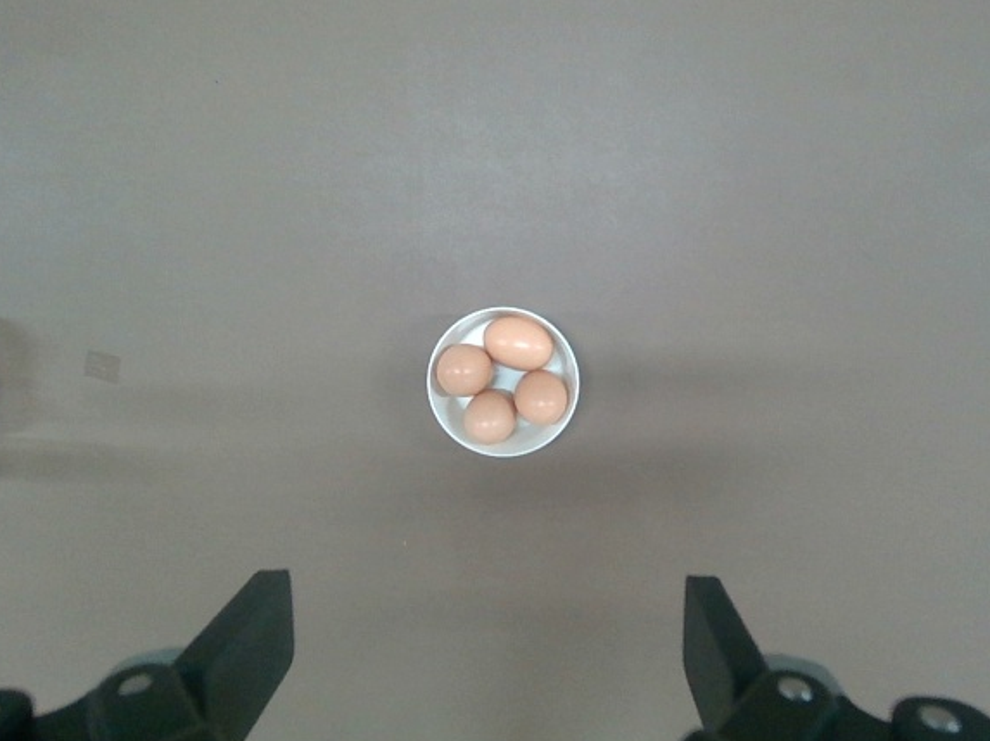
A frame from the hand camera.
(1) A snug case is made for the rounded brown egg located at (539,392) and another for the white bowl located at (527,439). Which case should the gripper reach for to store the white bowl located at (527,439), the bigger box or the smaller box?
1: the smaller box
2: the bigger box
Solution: 2
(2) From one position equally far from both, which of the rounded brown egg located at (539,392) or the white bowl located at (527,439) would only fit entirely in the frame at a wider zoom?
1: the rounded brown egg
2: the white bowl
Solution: 2
